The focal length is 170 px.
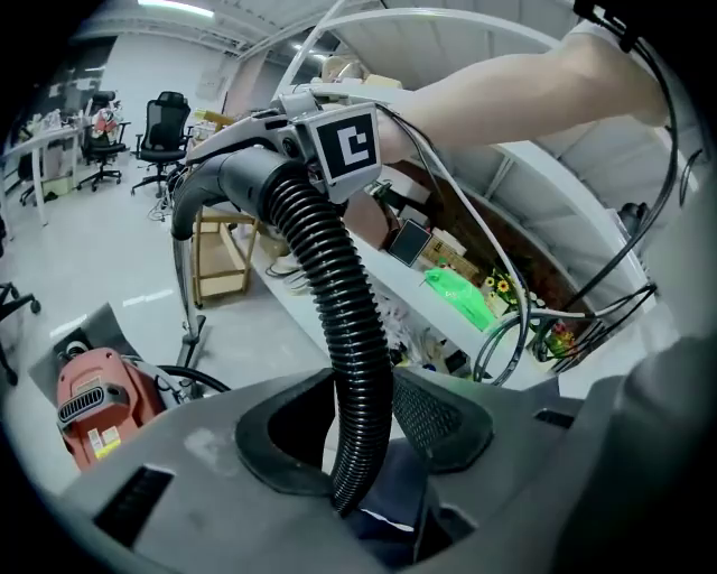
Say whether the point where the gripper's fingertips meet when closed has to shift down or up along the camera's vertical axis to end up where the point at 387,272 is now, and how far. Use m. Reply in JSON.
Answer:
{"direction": "up", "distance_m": 0.091}

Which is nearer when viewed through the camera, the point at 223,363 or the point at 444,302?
the point at 444,302

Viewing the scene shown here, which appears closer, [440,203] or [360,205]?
[360,205]

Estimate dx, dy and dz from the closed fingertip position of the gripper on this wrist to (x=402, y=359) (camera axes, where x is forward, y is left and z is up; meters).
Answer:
(0.560, -0.155, -0.249)

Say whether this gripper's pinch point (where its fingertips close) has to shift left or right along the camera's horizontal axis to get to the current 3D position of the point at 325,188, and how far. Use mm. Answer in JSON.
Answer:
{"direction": "left", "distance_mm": 40}

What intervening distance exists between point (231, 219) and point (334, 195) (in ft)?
2.156

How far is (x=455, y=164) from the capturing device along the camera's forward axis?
1.934ft

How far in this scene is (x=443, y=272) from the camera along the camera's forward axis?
44.8cm

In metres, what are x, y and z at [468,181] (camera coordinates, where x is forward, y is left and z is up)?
(0.669, -0.508, 0.513)

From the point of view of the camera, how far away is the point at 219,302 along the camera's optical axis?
0.707 meters

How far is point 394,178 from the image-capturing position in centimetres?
67.8

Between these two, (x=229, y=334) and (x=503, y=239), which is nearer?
(x=229, y=334)

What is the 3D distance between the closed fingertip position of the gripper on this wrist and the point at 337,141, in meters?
0.160

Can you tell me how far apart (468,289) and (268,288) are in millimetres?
989

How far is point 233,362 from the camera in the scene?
562 mm

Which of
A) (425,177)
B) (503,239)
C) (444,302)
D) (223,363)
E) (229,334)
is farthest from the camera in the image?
(425,177)

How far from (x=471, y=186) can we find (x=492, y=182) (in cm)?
27.2

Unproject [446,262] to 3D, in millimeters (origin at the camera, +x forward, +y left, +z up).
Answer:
(691, -358, 104)

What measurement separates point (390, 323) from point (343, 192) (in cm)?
76.3

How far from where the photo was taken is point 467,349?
0.382 metres

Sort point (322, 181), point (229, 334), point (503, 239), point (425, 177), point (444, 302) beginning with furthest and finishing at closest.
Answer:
point (425, 177) → point (503, 239) → point (229, 334) → point (444, 302) → point (322, 181)

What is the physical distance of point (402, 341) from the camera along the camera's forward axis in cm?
70.1

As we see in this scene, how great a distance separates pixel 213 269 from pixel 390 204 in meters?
1.006

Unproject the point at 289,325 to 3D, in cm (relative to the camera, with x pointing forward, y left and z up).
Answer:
(83.2, 38.4, -20.2)

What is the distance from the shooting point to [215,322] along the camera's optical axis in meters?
0.632

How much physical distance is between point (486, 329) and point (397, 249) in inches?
13.30

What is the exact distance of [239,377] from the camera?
1.751ft
